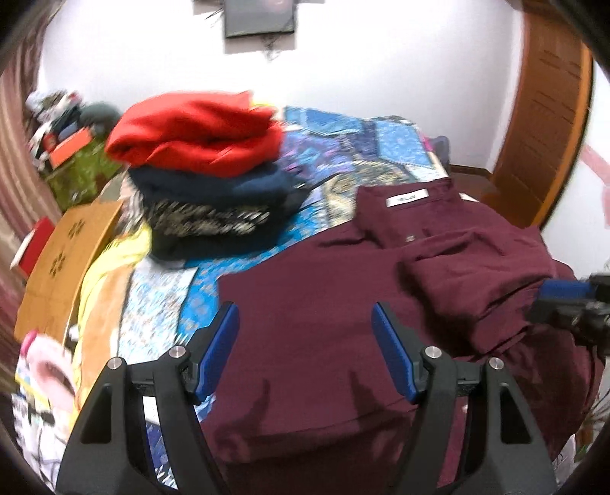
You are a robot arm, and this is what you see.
[INFO] farthest of the patterned bedspread at (343, 152) and the point at (356, 254): the patterned bedspread at (343, 152)
[INFO] camera range to the point at (388, 185): 37.5 cm
[INFO] measured distance the patterned bedspread at (343, 152) to the point at (379, 59): 115.1 cm
